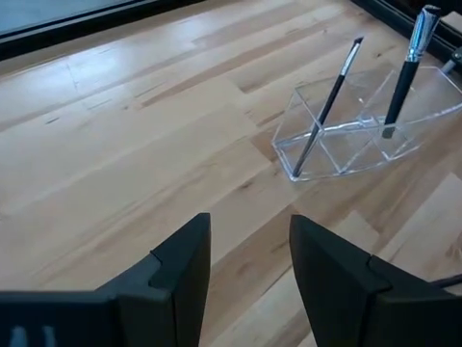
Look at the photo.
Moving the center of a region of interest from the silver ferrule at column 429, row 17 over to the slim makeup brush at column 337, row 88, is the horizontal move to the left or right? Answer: Left.
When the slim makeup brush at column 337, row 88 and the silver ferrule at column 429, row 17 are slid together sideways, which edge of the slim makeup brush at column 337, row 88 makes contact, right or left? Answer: Right.
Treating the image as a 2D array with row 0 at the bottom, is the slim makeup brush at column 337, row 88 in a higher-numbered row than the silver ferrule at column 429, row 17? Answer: No.
